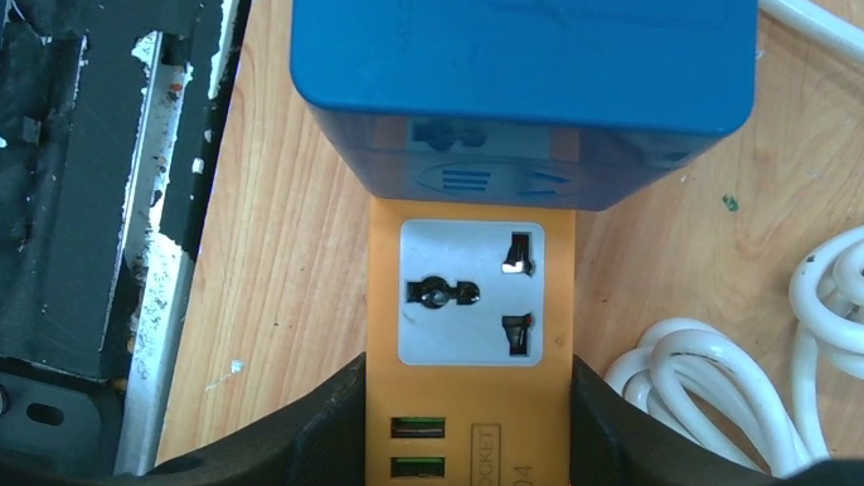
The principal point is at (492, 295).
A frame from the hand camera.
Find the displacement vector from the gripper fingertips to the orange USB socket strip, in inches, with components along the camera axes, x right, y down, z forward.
(0.0, -1.0, -1.1)
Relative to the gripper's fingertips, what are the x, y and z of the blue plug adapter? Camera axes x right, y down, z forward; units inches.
(0.2, -1.7, -3.3)
